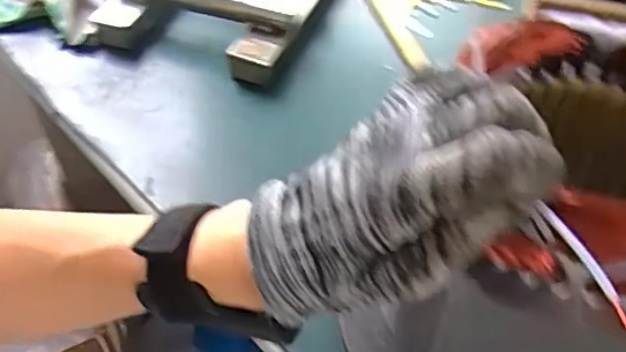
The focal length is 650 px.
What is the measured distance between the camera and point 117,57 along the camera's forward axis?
561 mm

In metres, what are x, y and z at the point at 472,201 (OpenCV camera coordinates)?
(0.050, 0.008, 0.212)

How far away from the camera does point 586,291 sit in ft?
0.837

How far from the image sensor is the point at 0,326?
12.48 inches

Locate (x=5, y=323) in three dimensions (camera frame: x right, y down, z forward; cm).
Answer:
(-15.8, 7.6, 31.7)

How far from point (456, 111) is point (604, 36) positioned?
119 millimetres

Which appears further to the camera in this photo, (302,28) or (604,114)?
(302,28)

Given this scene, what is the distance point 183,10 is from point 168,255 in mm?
330

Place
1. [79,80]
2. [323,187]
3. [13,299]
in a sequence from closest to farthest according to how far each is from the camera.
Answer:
1. [323,187]
2. [13,299]
3. [79,80]

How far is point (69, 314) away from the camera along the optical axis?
320 mm

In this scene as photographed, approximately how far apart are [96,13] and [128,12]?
32 millimetres

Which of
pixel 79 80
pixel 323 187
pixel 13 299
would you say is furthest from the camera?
pixel 79 80

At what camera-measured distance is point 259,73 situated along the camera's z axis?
52.4 centimetres

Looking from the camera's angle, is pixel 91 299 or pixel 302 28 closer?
pixel 91 299

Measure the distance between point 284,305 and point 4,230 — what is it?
0.513 ft

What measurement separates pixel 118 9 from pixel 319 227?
1.363 ft

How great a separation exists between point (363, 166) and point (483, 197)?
0.152 ft

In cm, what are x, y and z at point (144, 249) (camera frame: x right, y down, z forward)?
(-7.4, 3.2, 27.8)

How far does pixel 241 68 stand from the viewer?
527 mm

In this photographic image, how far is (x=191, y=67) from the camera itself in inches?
21.67

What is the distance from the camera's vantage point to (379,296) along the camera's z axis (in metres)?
0.247

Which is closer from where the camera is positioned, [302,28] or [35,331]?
[35,331]

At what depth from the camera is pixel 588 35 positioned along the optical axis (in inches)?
12.18
